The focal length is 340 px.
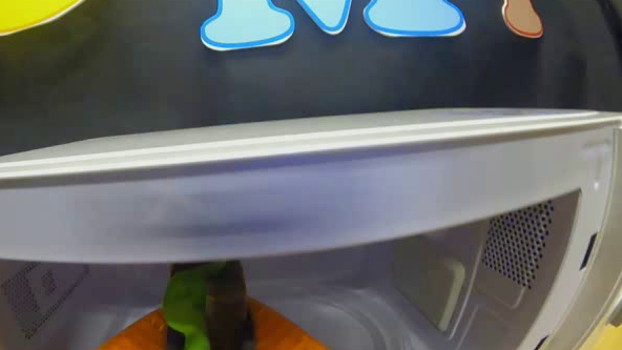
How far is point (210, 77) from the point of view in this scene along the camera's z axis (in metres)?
0.367

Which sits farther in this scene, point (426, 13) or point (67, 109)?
point (426, 13)

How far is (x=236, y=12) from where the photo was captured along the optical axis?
0.356m

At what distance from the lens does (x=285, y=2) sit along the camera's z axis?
364 millimetres

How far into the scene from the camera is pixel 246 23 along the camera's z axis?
361 mm

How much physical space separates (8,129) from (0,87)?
0.235ft

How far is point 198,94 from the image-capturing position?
1.207 ft

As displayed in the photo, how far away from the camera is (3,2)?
0.278m

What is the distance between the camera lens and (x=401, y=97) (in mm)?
412

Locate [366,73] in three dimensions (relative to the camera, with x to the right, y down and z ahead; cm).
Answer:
(7.2, -13.7, 39.6)

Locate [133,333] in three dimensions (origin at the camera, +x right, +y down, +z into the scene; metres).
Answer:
(-0.059, 0.068, 0.100)

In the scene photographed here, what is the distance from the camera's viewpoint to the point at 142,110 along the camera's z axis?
0.359 metres

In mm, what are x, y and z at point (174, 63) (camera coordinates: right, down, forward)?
(-151, -150, 356)

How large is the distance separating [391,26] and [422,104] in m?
0.117

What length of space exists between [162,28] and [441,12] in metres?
0.367

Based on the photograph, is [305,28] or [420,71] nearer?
[305,28]

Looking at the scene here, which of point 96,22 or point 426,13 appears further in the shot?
point 426,13

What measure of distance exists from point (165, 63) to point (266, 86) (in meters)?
0.123

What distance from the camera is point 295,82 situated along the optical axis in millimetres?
384

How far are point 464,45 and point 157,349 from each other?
50.7 cm

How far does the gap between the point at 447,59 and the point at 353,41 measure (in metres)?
0.138
